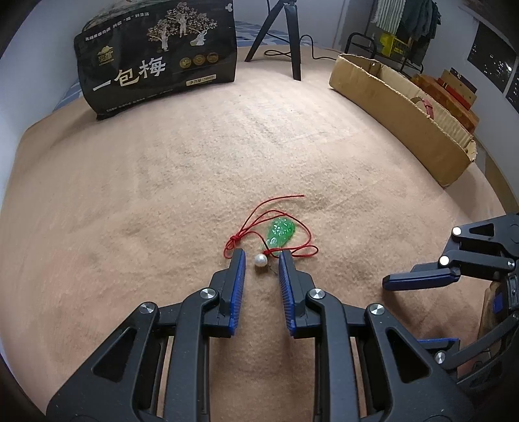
Q: Would turning the camera left reduce the error in centring the black snack bag @ (x=179, y=43)?
A: yes
Q: Suppose the cardboard box @ (x=377, y=98) gets nudged to the left in the picture; would it end up more centred?
A: yes
Q: Trimming one side off the image so that the black snack bag @ (x=179, y=43) stays in, which side goes, the right or left?
A: right
